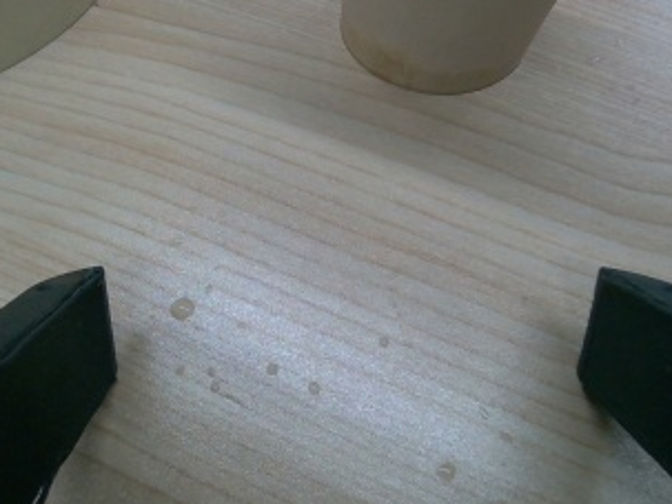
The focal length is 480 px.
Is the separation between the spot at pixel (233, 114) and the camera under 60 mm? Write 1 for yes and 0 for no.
0
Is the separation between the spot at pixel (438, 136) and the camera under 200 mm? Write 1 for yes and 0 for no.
1
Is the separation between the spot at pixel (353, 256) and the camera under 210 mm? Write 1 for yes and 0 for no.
1
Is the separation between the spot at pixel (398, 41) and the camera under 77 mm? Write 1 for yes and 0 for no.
0
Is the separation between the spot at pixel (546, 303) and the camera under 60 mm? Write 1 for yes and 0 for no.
0
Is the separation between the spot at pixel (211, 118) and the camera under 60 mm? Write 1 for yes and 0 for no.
0
